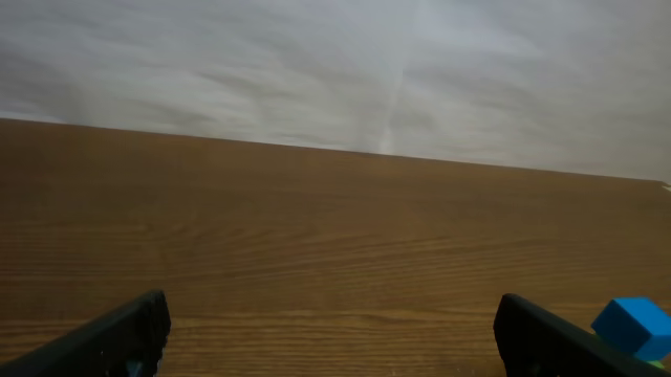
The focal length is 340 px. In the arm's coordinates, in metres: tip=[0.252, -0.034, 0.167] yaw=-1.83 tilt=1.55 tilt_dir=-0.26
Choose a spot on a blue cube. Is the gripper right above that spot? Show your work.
Blue cube: pixel (632, 324)
Going straight down, the gripper lands: below the picture
Offset right in the picture: about 0.202 m
Offset up in the picture: about 0.095 m
Picture right, in the arm's axes = (cos(yaw), sin(yaw)) = (cos(-1.83), sin(-1.83)) = (-0.256, -0.967)
Picture up, in the arm's axes = (-sin(yaw), cos(yaw)) = (0.967, -0.256)
Move = offset right * picture right + offset up * picture up = 0.202 * (-0.256, -0.967) + 0.095 * (0.967, -0.256) = (0.040, -0.220) m
Target = tip + move = (0.252, -0.034) + (0.040, -0.220) = (0.292, -0.254) m
Length of the move = sqrt(0.040^2 + (-0.220)^2) = 0.224 m
Lined up (within 0.02 m)? 0.224 >= 0.02, so no
